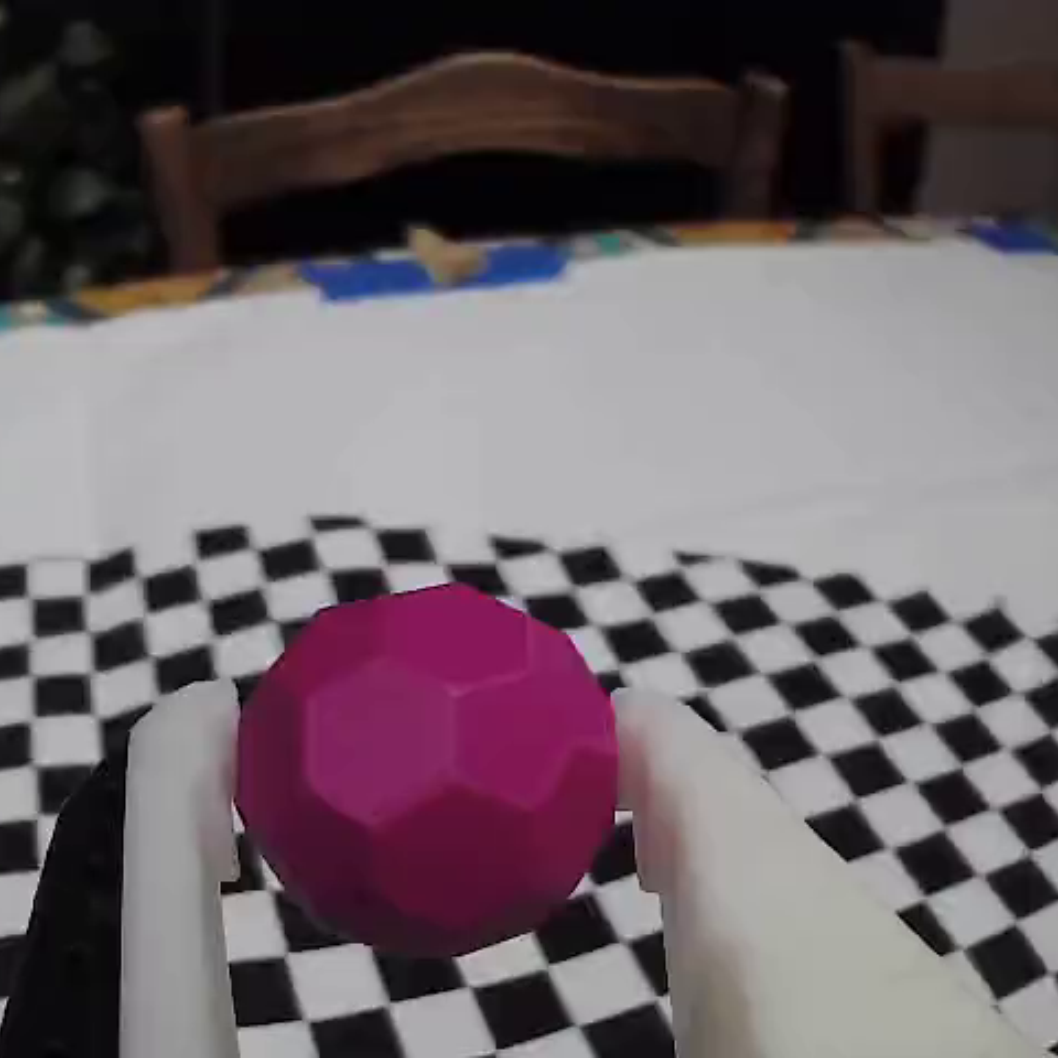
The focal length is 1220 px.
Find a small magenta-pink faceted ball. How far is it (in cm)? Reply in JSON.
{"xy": [430, 748], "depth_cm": 10.4}
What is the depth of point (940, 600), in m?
0.40
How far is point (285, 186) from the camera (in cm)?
66.1
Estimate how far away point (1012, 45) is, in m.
1.73
